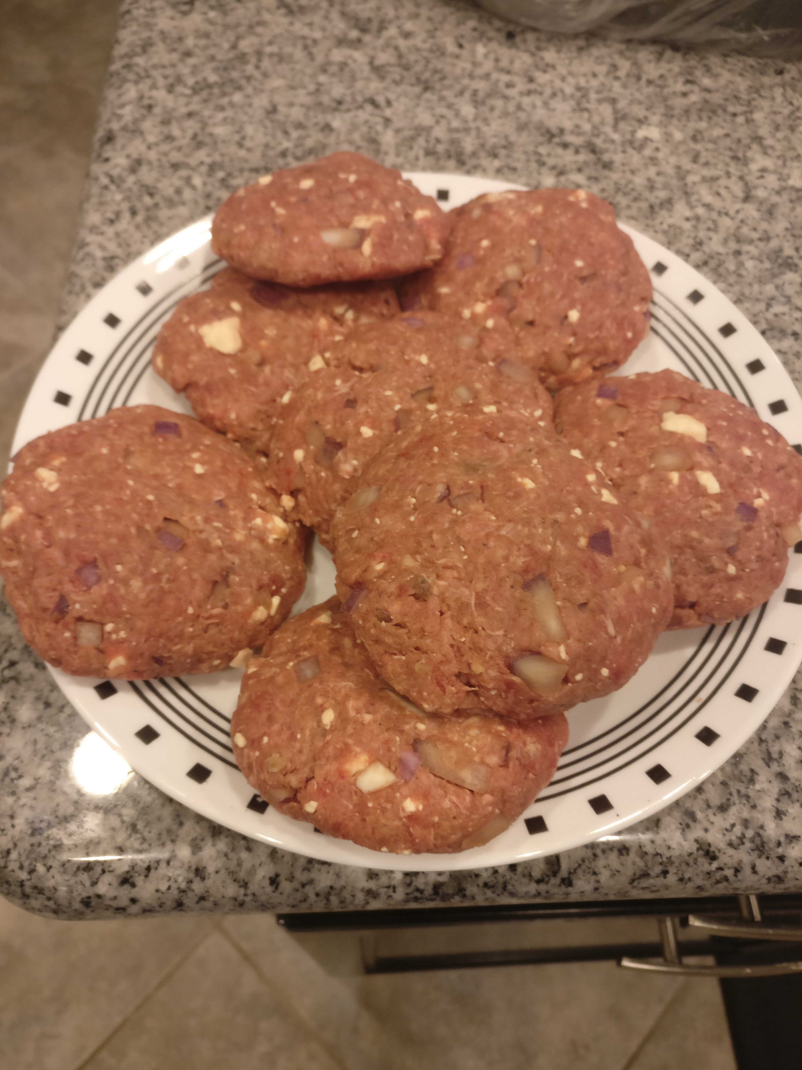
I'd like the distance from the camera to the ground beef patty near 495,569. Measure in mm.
Approximately 282 millimeters
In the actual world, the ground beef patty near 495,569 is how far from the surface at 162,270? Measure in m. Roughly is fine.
Approximately 0.21 meters
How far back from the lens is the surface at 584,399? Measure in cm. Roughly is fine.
Approximately 35 centimeters
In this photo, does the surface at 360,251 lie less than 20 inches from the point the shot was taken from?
Yep
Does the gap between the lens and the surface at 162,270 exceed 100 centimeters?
Nope
